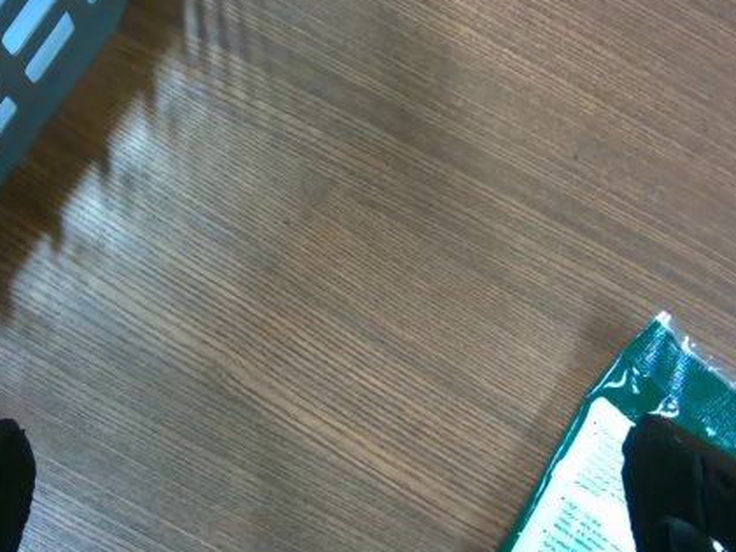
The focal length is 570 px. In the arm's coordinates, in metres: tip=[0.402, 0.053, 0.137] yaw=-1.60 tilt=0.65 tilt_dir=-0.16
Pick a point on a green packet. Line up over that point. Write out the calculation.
Green packet: at (661, 381)
Going straight down, the gripper lands at: (291, 394)
Gap right in the image ≈ 0.162 m
Gap up in the image ≈ 0.007 m
Image right, in the arm's axes = (cos(yaw), sin(yaw)) = (cos(-1.60), sin(-1.60)) = (-0.029, -1.000)
Image up, in the arm's axes = (-sin(yaw), cos(yaw)) = (1.000, -0.029)
Move = gap right × image right + gap up × image up = 0.162 × (-0.029, -1.000) + 0.007 × (1.000, -0.029) = (0.002, -0.162) m
New position = tip + move = (0.402, 0.053) + (0.002, -0.162) = (0.404, -0.109) m
Distance to move = √(0.002² + (-0.162)²) = 0.162 m
Lined up already (within 0.02 m)? 0.162 ≥ 0.02, so no
